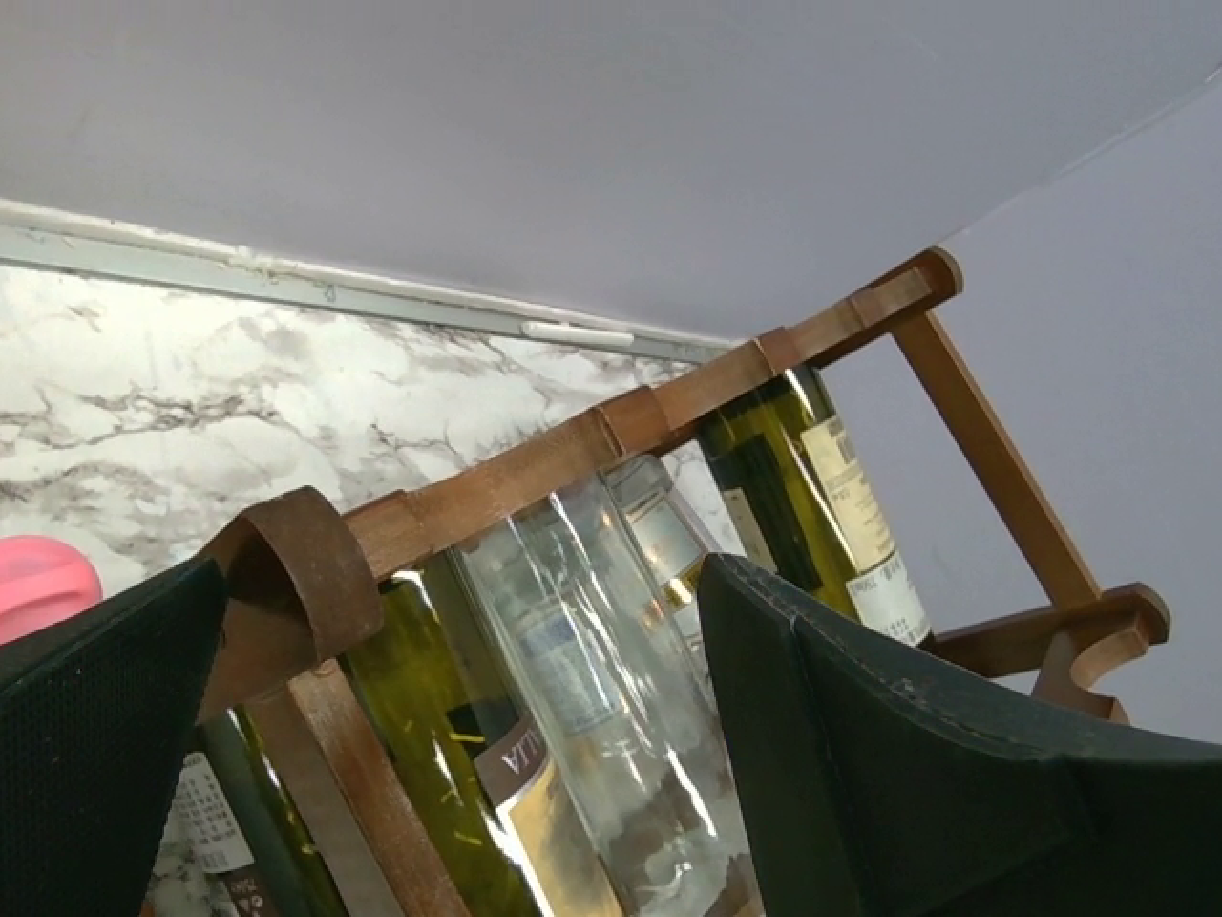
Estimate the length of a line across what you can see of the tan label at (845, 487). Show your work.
Physical size: about 7.9 cm
Edge pixels: (817, 424), (878, 562)
Apparent size = sqrt((878 - 817)^2 + (562 - 424)^2) = 151 px
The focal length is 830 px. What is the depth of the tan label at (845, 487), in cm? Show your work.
Distance from the camera = focal length * physical size / apparent size = 830 * 7.9 / 151 = 43.4 cm
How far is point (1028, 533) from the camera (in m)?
0.451
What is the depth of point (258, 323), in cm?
48.8
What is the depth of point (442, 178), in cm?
48.8
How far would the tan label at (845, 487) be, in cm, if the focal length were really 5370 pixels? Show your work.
Distance from the camera = focal length * physical size / apparent size = 5370 * 7.9 / 151 = 280.9 cm
